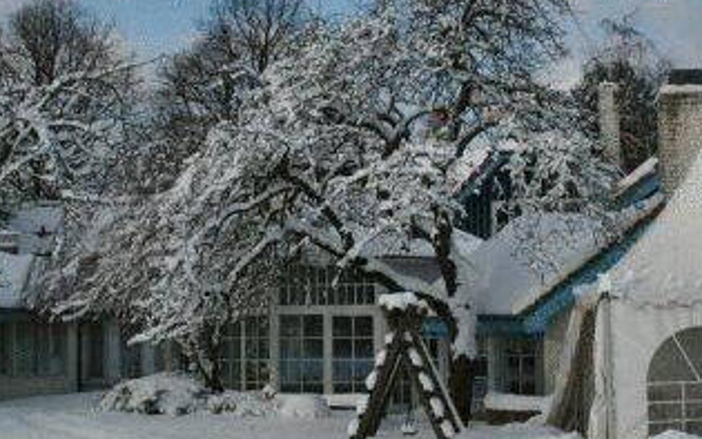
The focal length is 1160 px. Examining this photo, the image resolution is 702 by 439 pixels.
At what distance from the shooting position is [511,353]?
72.1 ft

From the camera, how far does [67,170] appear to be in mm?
13603

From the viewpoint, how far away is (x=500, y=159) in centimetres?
2415

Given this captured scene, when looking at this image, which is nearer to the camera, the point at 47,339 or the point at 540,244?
the point at 540,244

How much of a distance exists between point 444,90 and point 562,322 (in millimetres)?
4492

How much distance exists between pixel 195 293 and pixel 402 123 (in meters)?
4.26

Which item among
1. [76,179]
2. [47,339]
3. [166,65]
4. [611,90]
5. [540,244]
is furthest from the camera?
[166,65]

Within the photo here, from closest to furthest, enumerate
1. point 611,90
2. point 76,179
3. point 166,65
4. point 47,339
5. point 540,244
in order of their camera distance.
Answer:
point 76,179, point 540,244, point 611,90, point 47,339, point 166,65

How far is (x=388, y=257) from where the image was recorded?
23.7m

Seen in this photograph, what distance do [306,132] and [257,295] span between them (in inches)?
235

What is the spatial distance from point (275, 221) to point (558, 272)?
4749mm

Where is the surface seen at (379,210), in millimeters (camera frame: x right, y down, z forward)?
(428, -132, 17026)

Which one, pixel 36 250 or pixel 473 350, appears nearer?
pixel 473 350

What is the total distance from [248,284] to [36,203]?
7.11 meters

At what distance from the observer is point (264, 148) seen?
17.3 metres

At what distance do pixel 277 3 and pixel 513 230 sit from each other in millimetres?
22187

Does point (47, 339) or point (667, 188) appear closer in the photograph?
point (667, 188)

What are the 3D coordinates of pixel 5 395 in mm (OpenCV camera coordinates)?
(-8484, 4326, 28733)

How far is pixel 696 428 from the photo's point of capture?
14.8 meters

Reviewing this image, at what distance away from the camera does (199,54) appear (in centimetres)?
3806

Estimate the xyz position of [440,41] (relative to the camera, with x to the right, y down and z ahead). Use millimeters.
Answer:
(1422, -2842, 18411)

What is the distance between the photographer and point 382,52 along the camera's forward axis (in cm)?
1835

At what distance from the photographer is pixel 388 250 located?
2205 cm
